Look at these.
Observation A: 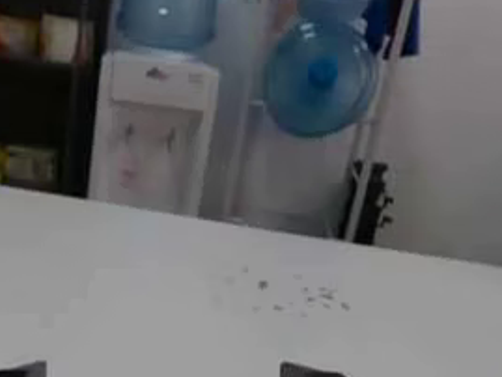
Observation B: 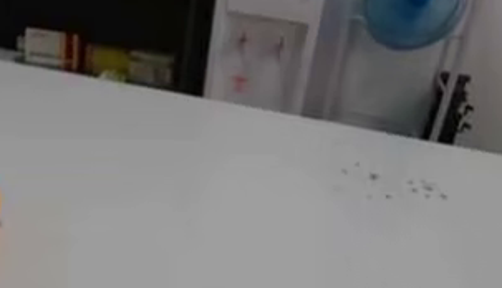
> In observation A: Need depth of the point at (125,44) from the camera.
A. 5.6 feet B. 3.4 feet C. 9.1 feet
A. 5.6 feet
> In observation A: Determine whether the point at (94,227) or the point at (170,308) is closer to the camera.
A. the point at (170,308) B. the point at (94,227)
A. the point at (170,308)
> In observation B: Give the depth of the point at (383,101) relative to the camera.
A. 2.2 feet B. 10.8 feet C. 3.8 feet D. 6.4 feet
D. 6.4 feet
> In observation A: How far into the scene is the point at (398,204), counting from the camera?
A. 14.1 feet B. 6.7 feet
B. 6.7 feet
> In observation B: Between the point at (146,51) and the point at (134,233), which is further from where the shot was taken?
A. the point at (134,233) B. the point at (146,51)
B. the point at (146,51)
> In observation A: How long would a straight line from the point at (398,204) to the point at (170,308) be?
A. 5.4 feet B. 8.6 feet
A. 5.4 feet
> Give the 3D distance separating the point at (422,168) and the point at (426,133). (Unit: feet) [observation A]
0.4 feet.
